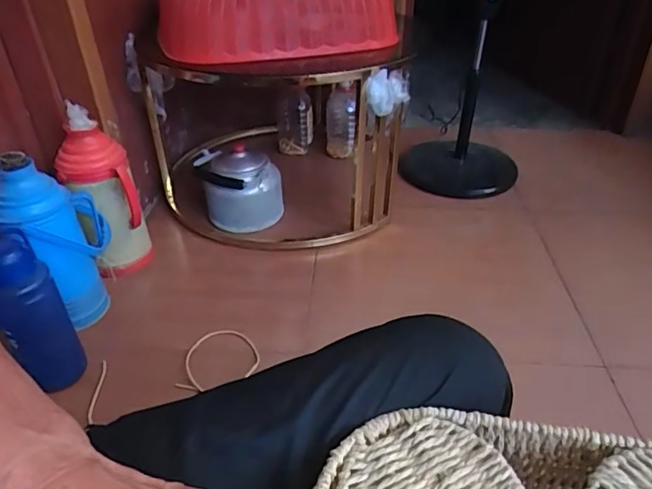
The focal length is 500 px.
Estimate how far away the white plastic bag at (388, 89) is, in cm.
121.4
